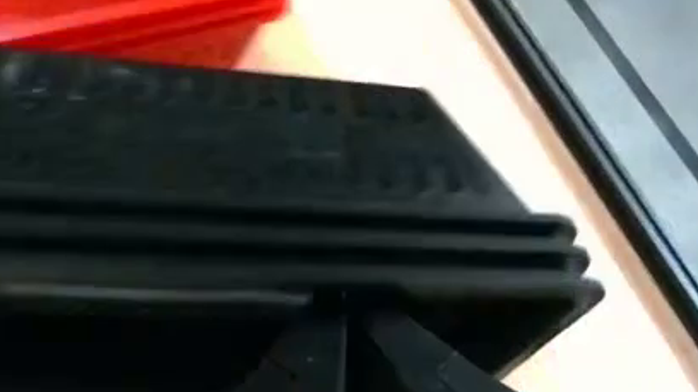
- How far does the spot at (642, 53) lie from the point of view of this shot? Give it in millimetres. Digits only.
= 2026
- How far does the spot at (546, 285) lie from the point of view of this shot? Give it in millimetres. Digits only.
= 114
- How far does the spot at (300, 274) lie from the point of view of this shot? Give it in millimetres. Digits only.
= 103
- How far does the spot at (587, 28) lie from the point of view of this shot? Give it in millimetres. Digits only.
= 2001
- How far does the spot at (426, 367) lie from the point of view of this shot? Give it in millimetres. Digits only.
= 72
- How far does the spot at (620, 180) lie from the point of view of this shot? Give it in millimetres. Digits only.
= 466
